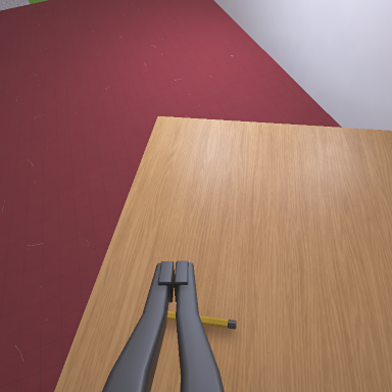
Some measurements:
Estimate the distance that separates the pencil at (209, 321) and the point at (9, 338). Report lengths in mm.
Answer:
254 millimetres
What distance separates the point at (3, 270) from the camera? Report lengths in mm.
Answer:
346 millimetres
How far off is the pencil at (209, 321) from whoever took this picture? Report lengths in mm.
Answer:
288 millimetres
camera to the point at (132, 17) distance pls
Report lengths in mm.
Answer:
773 millimetres
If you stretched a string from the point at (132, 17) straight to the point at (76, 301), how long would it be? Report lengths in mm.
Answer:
854 millimetres
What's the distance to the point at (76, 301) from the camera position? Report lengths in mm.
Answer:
317 millimetres
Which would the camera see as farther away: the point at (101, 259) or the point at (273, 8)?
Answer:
the point at (273, 8)
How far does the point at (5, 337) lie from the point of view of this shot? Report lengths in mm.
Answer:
299 millimetres
